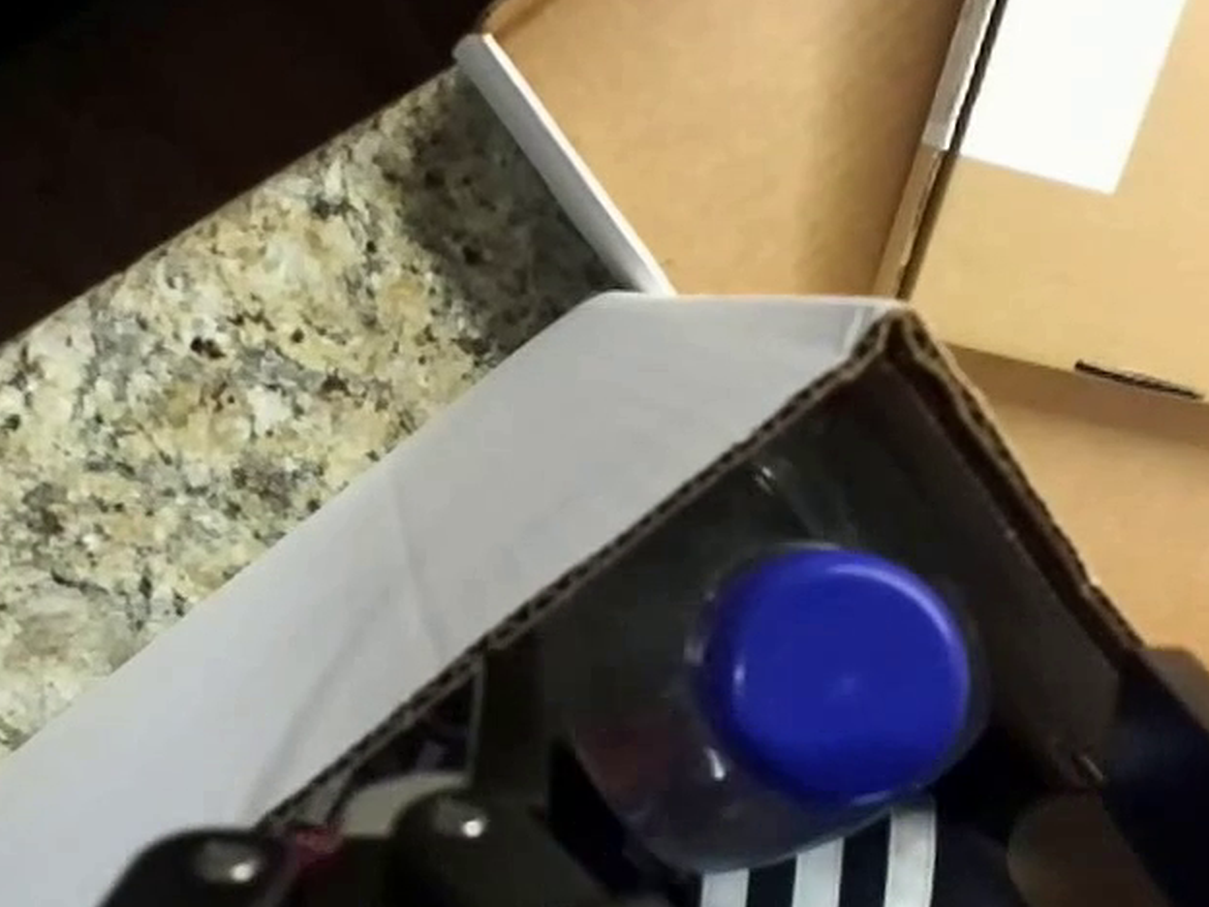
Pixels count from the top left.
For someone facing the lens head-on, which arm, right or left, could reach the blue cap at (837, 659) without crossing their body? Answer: Left.
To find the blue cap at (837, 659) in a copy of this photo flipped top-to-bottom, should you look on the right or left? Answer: Right.
